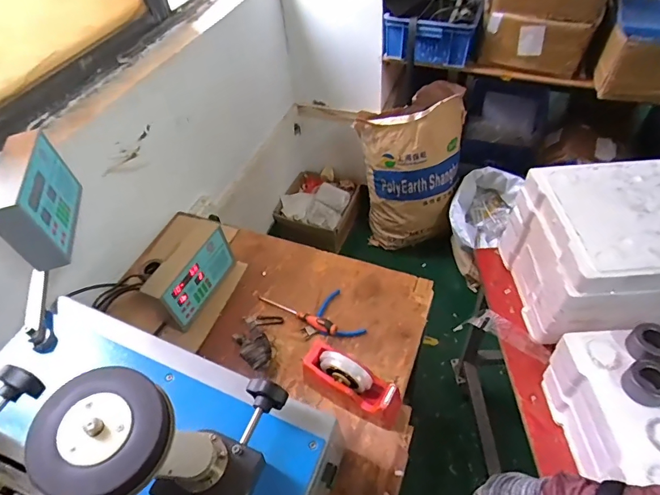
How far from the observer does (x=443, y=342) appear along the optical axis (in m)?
1.602

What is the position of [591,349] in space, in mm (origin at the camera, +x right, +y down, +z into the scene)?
(440, 171, 707)

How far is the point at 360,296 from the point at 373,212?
81.6 centimetres

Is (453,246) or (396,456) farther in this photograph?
(453,246)

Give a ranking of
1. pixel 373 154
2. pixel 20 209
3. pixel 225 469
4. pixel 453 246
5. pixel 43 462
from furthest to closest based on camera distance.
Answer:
1. pixel 453 246
2. pixel 373 154
3. pixel 20 209
4. pixel 225 469
5. pixel 43 462

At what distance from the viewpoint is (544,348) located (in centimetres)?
85.3

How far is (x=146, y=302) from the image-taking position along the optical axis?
40.42 inches

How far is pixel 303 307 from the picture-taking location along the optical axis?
3.341 ft

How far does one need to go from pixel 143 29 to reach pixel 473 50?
1.016 meters

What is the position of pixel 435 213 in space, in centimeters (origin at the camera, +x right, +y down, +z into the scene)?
(42.4, -13.8, 168.4)

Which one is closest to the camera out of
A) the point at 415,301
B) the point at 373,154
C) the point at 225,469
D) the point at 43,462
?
the point at 43,462

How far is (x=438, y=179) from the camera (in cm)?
160.1

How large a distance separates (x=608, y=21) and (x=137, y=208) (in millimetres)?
1406

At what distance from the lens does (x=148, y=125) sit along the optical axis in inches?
42.61

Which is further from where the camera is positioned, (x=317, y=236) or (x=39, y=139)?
(x=317, y=236)

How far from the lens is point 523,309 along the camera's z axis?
93.7 centimetres

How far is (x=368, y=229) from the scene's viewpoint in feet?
6.213

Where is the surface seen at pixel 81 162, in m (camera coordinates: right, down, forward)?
(-0.561, -0.192, 0.949)

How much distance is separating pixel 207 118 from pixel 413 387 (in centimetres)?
111.5

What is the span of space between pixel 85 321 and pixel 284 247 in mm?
528

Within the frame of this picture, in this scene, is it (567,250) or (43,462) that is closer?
(43,462)

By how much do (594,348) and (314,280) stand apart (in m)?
0.611

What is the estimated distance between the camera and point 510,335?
894 millimetres
